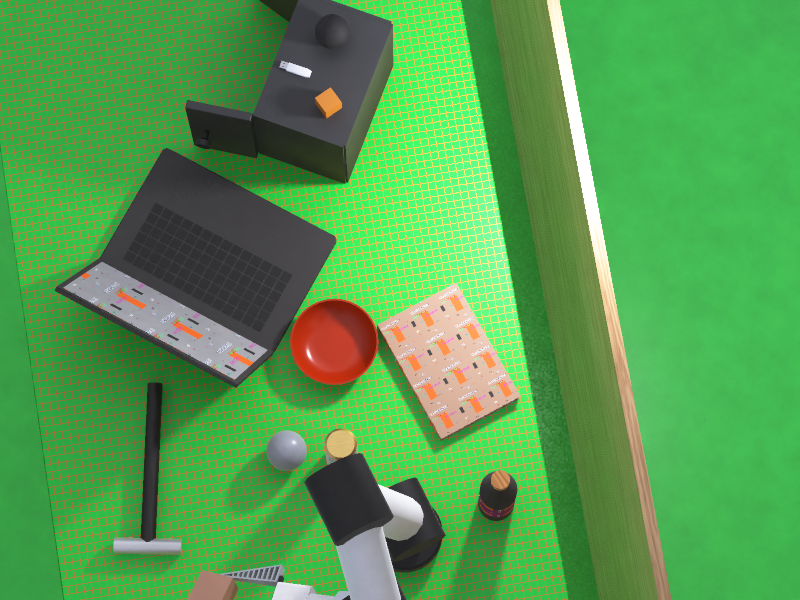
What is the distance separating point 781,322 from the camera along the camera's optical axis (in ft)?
19.014

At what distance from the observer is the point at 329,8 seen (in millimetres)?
4863

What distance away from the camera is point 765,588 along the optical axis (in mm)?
5677

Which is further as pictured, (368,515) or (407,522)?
(407,522)

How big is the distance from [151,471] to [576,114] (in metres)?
0.911

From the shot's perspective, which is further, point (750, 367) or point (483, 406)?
point (750, 367)

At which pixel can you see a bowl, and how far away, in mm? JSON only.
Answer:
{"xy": [334, 341], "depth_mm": 4960}

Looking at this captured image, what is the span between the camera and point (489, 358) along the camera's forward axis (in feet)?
16.198

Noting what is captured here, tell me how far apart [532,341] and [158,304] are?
109.7cm

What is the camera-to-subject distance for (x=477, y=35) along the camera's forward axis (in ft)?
19.455

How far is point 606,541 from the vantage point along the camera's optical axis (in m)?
5.328

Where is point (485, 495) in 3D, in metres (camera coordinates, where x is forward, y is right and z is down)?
(4.751, 0.137, 0.313)

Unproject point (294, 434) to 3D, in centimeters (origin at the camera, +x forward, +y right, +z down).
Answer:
(487.5, -17.3, 22.1)

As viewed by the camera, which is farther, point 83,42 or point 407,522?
point 83,42

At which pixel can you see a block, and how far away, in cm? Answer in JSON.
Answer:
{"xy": [328, 102], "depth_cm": 479.4}

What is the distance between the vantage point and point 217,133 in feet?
16.189

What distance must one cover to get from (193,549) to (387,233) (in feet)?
2.048

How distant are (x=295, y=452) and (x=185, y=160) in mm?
548

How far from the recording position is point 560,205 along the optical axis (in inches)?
203.64
